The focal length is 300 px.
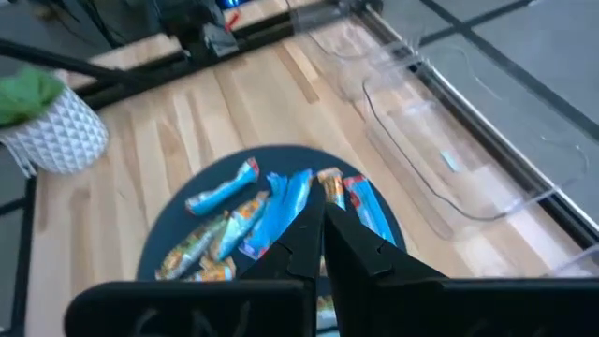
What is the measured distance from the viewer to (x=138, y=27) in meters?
2.136

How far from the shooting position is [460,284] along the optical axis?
37 mm

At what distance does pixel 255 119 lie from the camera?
0.567 metres

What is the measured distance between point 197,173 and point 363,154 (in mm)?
279

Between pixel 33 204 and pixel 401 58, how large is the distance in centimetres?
71.6

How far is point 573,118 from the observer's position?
145.9 centimetres

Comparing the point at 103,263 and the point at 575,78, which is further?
the point at 575,78

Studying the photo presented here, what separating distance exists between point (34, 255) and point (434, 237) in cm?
60.8

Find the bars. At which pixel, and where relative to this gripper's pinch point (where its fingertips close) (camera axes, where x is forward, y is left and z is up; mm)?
(334,190), offset (333, -44, -18)

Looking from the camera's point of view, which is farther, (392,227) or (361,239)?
(392,227)

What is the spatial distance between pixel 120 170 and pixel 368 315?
0.584 metres

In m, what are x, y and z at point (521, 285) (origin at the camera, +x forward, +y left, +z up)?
(0.035, -0.026, -0.014)

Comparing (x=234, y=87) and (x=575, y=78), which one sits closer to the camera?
(x=234, y=87)

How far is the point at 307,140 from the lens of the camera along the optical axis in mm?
527

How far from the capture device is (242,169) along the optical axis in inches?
18.89

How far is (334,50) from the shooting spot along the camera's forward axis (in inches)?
25.25

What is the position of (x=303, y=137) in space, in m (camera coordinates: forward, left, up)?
(0.533, -0.011, 0.049)

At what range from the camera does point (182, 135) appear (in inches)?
22.38
